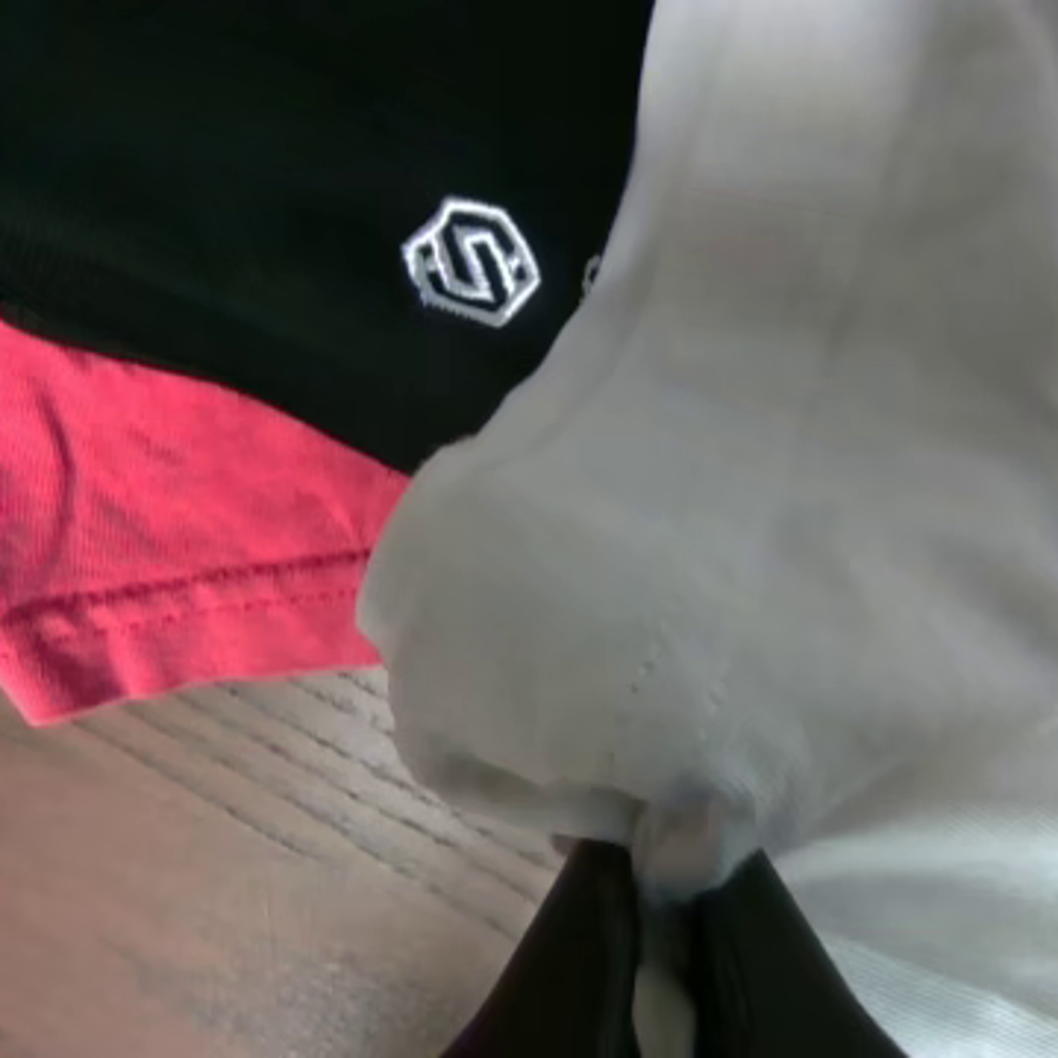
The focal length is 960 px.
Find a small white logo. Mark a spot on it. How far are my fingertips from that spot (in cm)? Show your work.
Where the fingertips would meet: at (658, 868), depth: about 9.5 cm
Small white logo: at (468, 260), depth: about 12.5 cm
Ahead = object depth - fingertip depth = 12.5 - 9.5 = 3.0 cm
Right of the fingertips: about -2.5 cm
Down from the fingertips: about -6.9 cm
Distance = sqrt(ahead^2 + right^2 + down^2) = sqrt(3.0^2 + (-2.5)^2 + (-6.9)^2) = 7.9 cm
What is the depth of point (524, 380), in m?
0.132
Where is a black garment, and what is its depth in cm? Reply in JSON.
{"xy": [163, 171], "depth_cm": 12.1}
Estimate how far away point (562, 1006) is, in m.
0.061
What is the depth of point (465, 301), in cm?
12.7
